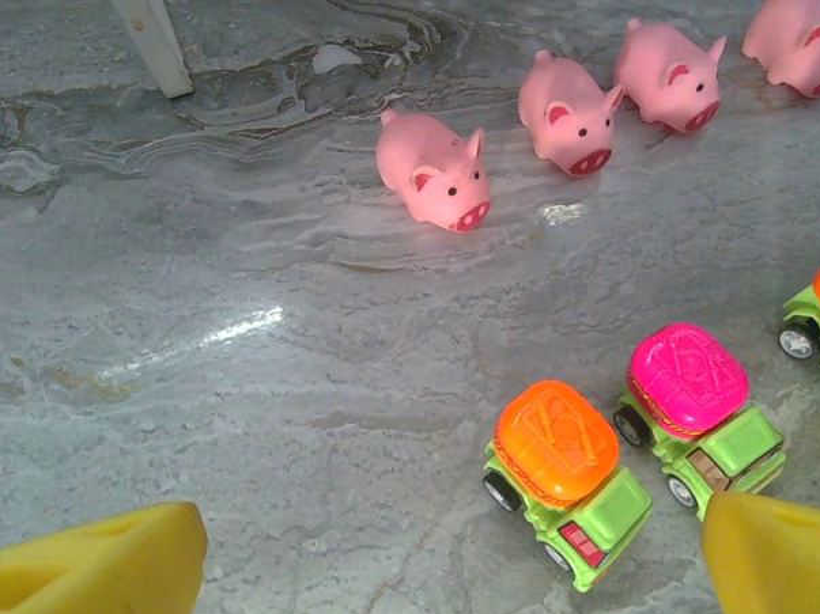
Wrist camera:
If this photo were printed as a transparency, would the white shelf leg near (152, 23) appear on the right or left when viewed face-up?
left

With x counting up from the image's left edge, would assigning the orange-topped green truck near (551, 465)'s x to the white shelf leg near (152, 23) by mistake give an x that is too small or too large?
too large

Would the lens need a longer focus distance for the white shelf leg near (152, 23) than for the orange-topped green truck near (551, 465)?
yes

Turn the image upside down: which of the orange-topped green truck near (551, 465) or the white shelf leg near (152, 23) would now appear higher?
the orange-topped green truck

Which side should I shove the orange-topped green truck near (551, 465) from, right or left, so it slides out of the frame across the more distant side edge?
right

